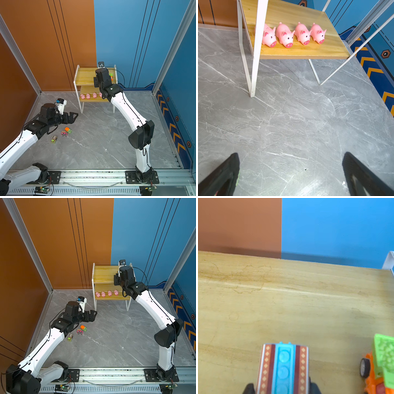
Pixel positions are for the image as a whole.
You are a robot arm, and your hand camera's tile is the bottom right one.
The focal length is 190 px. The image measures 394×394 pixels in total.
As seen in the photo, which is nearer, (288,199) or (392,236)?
(288,199)

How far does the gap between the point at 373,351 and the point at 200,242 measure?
0.361m

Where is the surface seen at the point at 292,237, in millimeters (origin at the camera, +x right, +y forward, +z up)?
(-7, 338, 101)

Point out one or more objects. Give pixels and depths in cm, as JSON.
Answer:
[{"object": "blue bed", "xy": [283, 370], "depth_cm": 9.0}, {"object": "green bed", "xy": [392, 384], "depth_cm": 11.2}]

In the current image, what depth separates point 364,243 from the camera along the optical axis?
0.339 meters

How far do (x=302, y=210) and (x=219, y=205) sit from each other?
144mm

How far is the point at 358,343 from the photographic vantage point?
6.49 inches

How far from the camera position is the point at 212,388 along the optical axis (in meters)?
0.132

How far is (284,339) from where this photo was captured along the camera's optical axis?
0.530 feet

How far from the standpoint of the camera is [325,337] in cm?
16.6

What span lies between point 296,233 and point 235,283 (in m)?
0.174

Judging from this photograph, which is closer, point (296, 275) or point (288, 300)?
point (288, 300)

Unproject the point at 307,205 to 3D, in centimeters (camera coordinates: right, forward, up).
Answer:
(1.7, 29.6, 13.9)

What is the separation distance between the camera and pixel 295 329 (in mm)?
169

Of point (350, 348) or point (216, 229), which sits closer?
point (350, 348)

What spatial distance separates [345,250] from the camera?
34.9 cm

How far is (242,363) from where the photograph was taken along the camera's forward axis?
0.477 feet

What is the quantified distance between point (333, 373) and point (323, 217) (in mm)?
242
